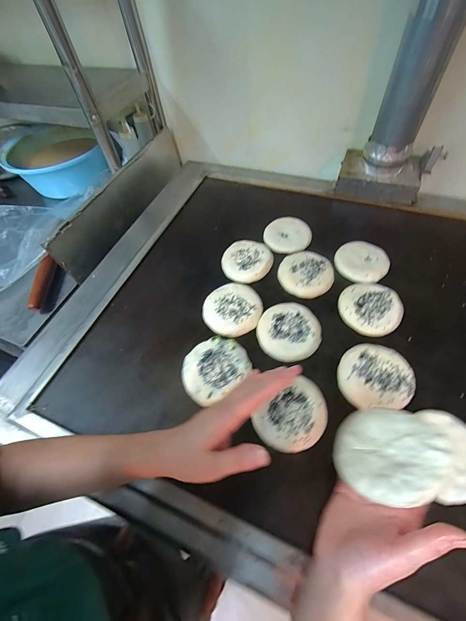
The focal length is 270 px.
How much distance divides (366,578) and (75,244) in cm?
80.7

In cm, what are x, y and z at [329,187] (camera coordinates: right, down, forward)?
(28.3, -35.9, 79.7)

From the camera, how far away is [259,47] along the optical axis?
2.334ft

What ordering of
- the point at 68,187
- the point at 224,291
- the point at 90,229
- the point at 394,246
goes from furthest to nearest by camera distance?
the point at 68,187
the point at 90,229
the point at 394,246
the point at 224,291

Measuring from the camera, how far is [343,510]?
0.289 metres

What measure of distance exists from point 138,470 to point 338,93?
3.148 ft

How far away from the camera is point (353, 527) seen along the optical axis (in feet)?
0.877

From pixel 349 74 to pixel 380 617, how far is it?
3.392 feet

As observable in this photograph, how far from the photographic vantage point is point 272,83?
78.9 centimetres

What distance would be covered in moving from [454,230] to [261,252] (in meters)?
0.468

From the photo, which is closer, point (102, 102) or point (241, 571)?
point (241, 571)

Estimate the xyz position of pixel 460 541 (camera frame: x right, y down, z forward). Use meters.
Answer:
(0.179, 0.182, 0.215)

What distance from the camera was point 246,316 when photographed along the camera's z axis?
0.543m

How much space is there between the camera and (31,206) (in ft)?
3.235

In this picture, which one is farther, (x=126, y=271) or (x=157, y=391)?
(x=126, y=271)

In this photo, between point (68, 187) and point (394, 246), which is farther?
point (68, 187)

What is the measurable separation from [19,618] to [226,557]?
0.829 feet

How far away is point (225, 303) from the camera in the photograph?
1.859 ft

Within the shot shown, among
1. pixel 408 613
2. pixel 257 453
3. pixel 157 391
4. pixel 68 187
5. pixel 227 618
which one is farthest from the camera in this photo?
pixel 227 618

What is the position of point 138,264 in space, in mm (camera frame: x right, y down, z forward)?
(-233, -114, 673)

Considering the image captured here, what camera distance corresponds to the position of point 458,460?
1.265 feet

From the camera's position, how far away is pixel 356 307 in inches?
21.21

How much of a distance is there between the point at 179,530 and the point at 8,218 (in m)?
1.145
